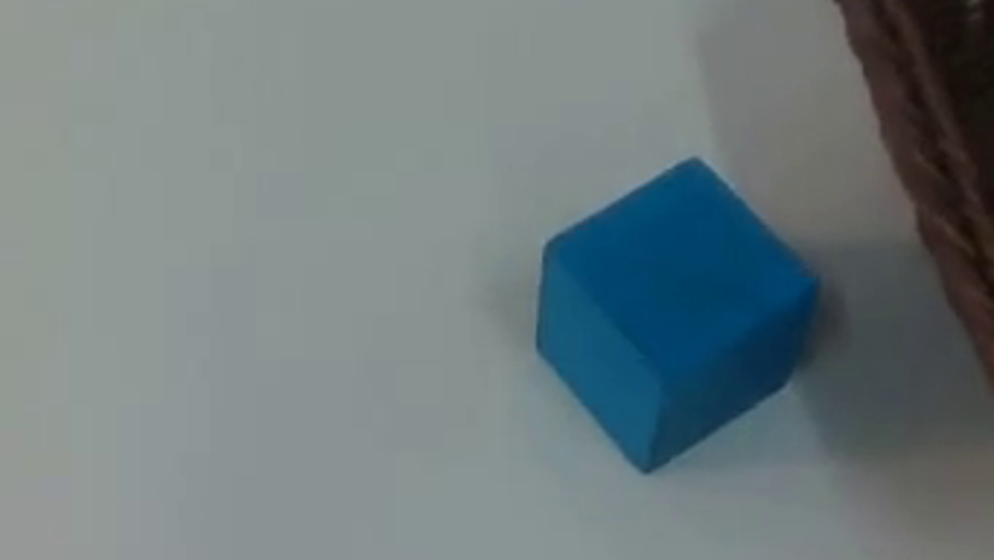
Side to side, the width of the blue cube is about 2.5 inches.
